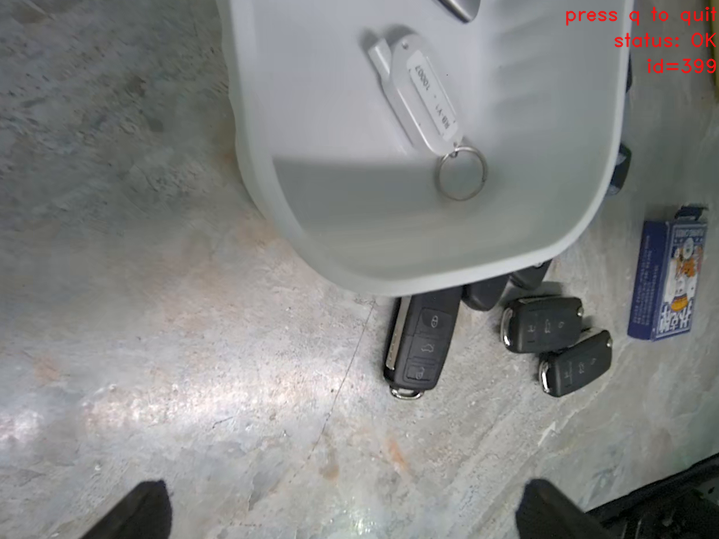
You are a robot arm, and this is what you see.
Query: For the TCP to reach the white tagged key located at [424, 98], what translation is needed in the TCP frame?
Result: Right 39 millimeters / up 75 millimeters / forward 135 millimeters
